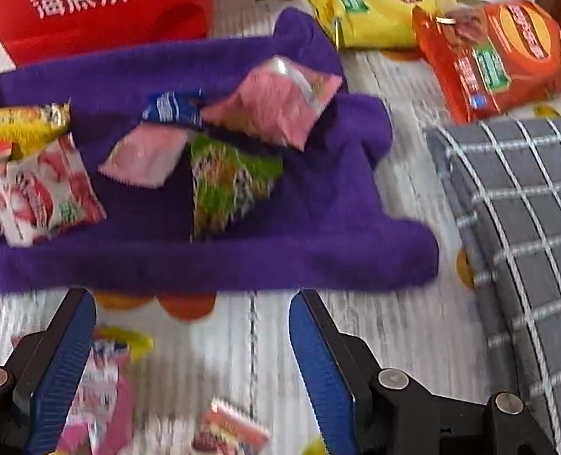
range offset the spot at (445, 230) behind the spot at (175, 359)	46mm.
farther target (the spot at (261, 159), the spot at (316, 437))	The spot at (261, 159).
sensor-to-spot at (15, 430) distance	58mm.
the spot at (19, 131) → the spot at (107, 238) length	116mm.
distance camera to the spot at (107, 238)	272mm.
